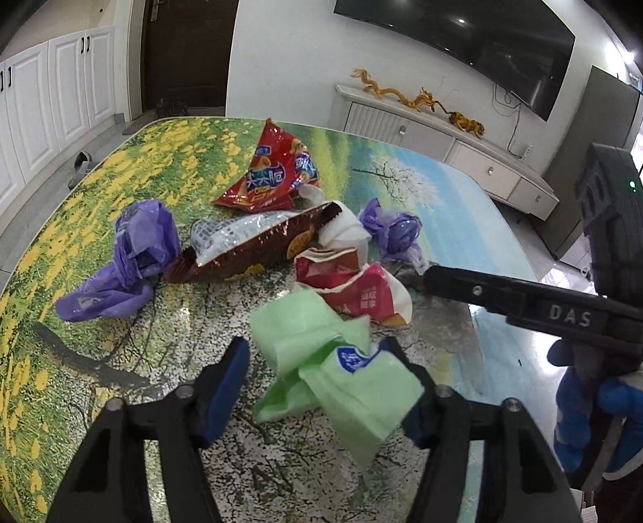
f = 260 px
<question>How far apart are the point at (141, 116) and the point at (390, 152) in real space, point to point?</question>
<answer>Estimated: 218.0 centimetres.</answer>
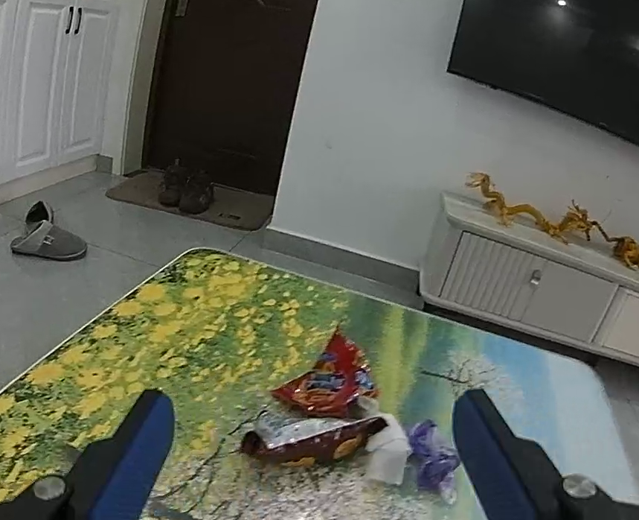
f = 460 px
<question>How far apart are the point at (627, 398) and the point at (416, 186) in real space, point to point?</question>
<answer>Estimated: 110.9 centimetres.</answer>
